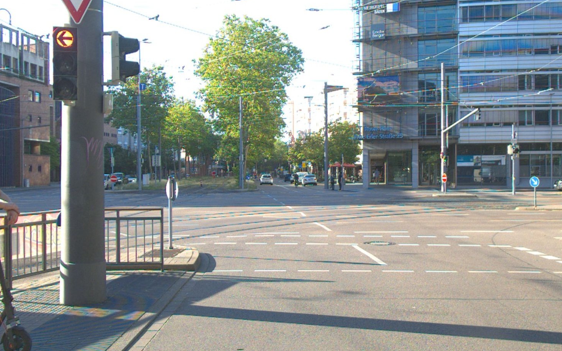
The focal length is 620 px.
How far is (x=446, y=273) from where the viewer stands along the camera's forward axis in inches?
389

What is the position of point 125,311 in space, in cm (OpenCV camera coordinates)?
(-177, 148, 715)

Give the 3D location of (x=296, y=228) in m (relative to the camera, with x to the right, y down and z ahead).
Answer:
(0.44, 1.47, 18.01)

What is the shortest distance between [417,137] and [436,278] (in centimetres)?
5374

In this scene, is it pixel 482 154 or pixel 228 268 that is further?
pixel 482 154

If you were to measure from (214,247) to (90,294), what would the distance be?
19.6 ft

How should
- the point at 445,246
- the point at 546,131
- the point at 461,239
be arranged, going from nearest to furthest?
the point at 445,246
the point at 461,239
the point at 546,131

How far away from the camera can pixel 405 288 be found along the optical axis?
844cm

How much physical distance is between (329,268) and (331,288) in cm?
168

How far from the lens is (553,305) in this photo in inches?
293

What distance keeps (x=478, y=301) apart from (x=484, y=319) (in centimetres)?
104

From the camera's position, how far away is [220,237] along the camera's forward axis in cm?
1575

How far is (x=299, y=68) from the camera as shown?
243 feet

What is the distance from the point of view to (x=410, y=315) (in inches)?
271

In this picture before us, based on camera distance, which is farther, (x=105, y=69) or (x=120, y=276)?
(x=120, y=276)

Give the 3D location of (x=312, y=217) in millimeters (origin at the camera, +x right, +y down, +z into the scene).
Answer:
(1186, 1472, 22918)

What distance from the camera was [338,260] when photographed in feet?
37.0

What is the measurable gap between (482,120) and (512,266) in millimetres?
51825

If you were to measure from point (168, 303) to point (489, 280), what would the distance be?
477 centimetres

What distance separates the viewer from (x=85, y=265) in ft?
24.2

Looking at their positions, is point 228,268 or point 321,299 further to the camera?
point 228,268

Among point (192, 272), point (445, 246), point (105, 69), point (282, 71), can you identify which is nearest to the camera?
point (105, 69)

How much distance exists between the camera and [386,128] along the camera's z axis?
62.1 m
